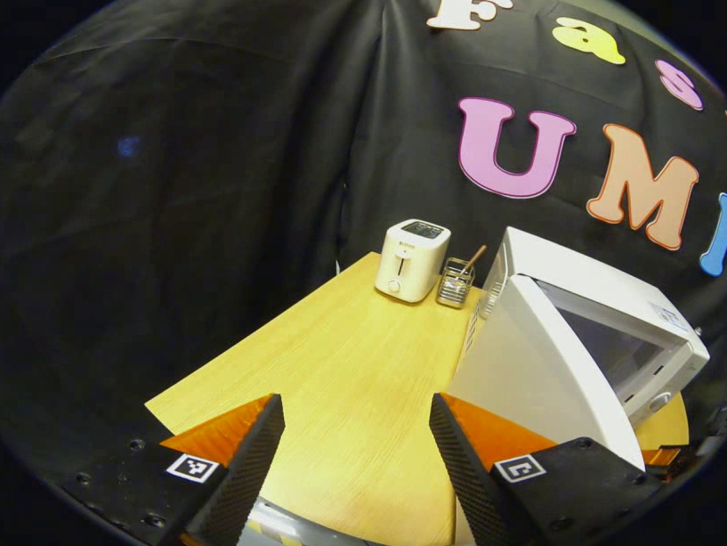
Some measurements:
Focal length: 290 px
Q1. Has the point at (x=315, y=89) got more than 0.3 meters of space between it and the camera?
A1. yes

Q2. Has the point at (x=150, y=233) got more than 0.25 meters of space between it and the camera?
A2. yes

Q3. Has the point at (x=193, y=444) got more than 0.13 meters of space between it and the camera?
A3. no

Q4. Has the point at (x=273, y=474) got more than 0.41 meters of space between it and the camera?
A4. no

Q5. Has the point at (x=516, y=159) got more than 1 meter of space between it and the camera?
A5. no

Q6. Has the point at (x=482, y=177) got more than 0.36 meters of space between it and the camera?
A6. yes

